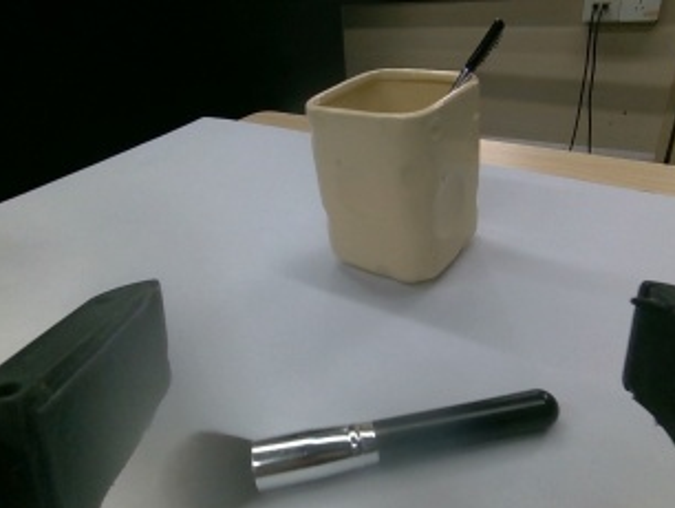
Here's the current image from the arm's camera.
Input: Camera-frame coordinates of the cream square cup (x forward, y left, z up), in mm?
Output: (247, -25, 48)
